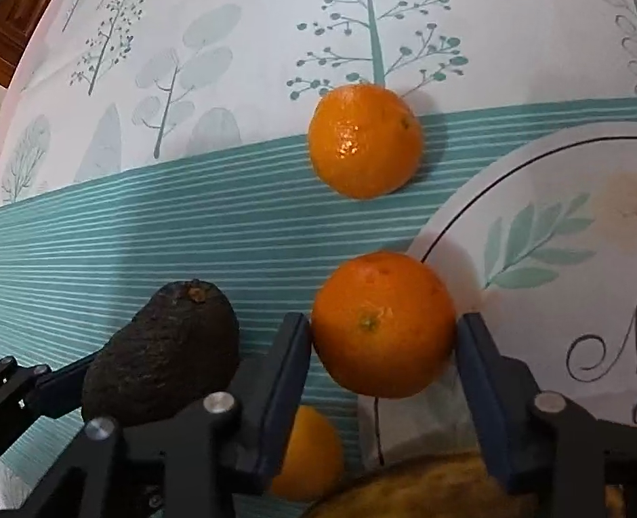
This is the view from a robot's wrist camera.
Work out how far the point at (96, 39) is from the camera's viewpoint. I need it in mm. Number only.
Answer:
293
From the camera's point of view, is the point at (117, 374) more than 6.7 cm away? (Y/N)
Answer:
Y
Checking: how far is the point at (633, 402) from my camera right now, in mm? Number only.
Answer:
106
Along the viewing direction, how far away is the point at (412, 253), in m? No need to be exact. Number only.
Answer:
0.15
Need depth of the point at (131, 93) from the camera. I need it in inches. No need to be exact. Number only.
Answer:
10
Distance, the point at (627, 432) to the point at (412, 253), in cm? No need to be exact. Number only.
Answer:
10
